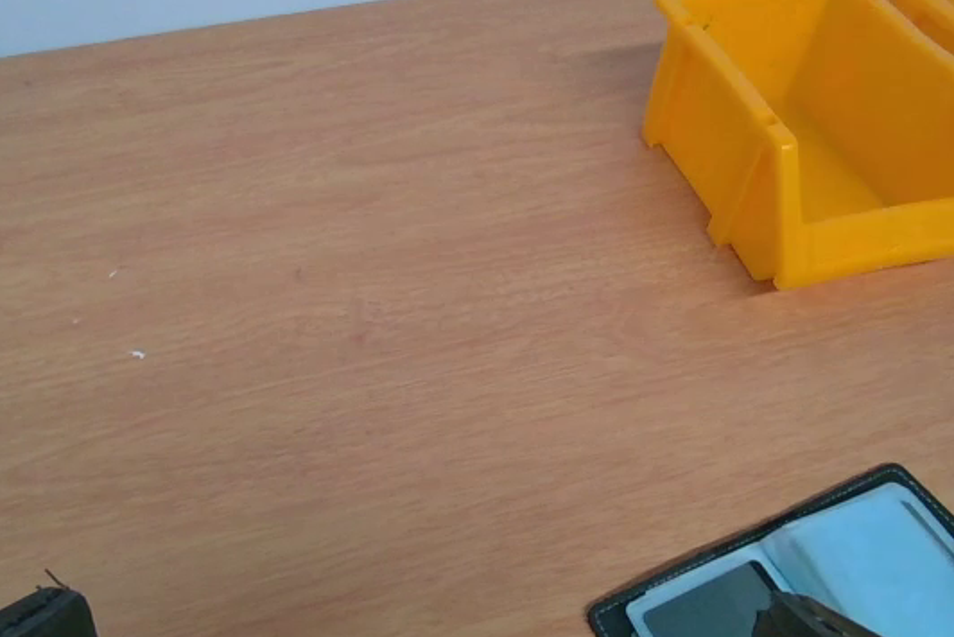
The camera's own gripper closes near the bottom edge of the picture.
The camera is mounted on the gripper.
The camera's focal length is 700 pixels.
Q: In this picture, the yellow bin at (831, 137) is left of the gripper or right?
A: Right.
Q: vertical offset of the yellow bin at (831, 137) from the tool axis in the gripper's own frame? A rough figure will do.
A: Up 22 millimetres.
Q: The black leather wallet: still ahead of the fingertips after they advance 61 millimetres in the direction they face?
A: Yes.
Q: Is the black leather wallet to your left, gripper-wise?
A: No.
